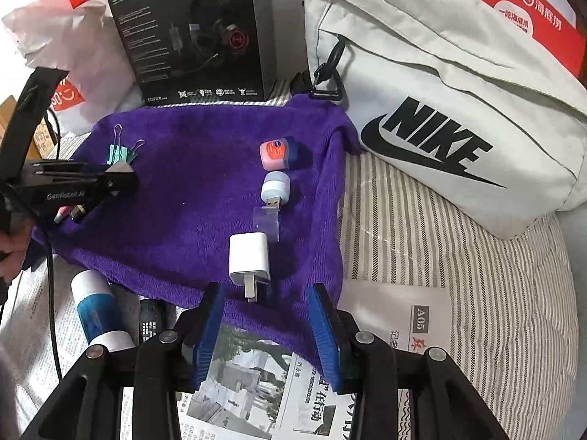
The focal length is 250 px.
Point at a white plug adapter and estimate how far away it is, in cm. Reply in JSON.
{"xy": [248, 249], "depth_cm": 16.4}
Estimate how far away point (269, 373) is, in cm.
14.6
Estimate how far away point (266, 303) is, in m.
0.17
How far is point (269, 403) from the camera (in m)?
0.13
